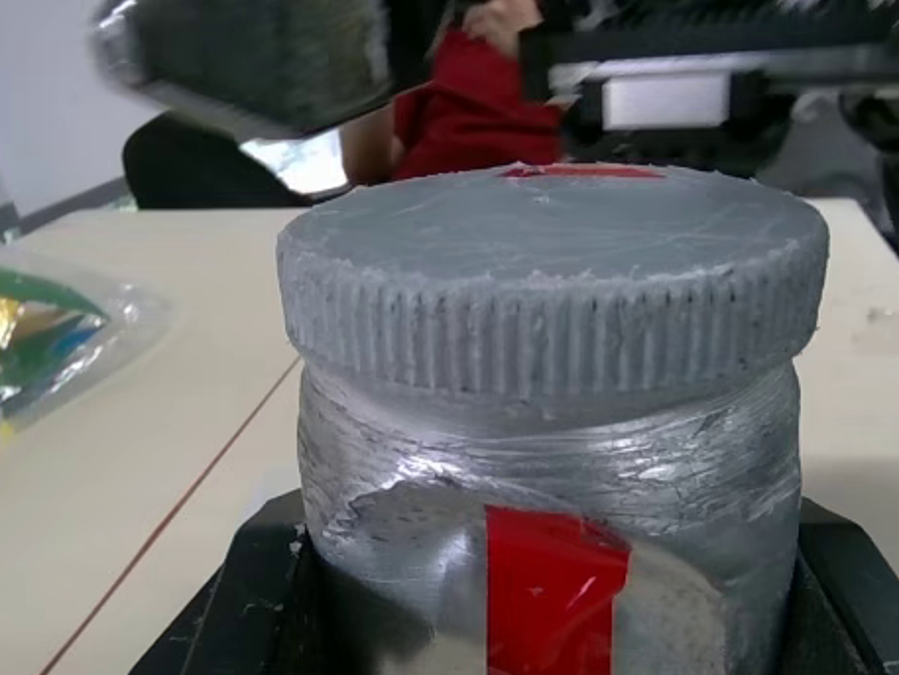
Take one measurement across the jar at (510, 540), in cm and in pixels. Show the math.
Real span ≈ 4.3 cm
Opposite edges: (313, 540), (793, 540)
Span in the image = 793 - 313 = 480 px
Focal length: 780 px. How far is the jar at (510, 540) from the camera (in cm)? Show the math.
Distance = focal length * real span / span in the image = 780 * 4.3 / 480 = 7.0 cm
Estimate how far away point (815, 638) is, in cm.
6.8
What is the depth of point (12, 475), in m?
0.358
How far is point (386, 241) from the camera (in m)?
0.063
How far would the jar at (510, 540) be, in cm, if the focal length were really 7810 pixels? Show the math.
Distance = focal length * real span / span in the image = 7810 * 4.3 / 480 = 70.0 cm
